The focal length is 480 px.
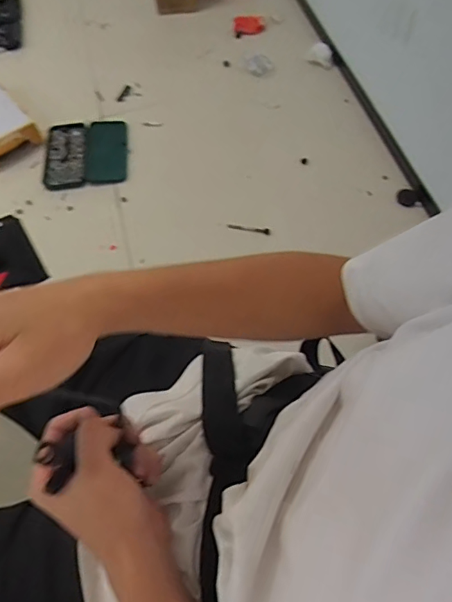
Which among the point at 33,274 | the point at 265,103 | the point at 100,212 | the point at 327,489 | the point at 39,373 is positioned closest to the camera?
the point at 39,373

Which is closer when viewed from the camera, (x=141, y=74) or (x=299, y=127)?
(x=299, y=127)

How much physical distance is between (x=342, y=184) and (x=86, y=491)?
118.7 cm

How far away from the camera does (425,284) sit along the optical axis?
31.3cm

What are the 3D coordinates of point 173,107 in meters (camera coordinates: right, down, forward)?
(-0.166, -0.616, 1.520)

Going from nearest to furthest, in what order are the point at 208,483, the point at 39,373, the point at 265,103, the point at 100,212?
the point at 39,373
the point at 208,483
the point at 100,212
the point at 265,103

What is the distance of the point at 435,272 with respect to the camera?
0.307 metres

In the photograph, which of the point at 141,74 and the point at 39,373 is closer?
the point at 39,373

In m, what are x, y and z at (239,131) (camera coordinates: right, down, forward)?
(0.042, -0.520, 1.462)

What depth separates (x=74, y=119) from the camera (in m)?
1.531

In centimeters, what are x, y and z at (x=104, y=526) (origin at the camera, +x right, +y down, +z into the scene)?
(-7.8, 14.5, 32.0)

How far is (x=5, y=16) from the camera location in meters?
1.750

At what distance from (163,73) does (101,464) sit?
1504mm

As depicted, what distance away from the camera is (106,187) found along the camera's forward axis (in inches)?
54.12

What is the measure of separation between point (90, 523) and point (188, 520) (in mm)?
80

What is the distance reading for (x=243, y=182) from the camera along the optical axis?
4.644 ft

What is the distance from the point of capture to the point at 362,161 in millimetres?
1295

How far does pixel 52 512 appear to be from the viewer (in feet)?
1.119

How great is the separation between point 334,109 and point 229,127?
12.61 inches

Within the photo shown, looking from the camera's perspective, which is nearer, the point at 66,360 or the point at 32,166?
the point at 66,360

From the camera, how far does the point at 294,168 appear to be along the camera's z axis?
1.370m

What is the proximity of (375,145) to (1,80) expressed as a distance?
1.245 metres

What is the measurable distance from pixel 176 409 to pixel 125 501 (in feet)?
0.332
